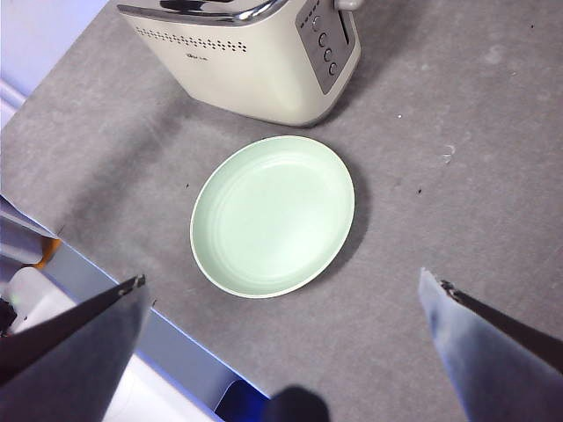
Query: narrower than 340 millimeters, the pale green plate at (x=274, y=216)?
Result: yes
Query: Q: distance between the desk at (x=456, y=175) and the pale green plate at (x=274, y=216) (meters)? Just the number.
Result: 0.201
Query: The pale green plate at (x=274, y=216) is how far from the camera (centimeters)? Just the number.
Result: 46.1
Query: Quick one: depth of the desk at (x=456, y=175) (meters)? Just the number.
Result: 0.408
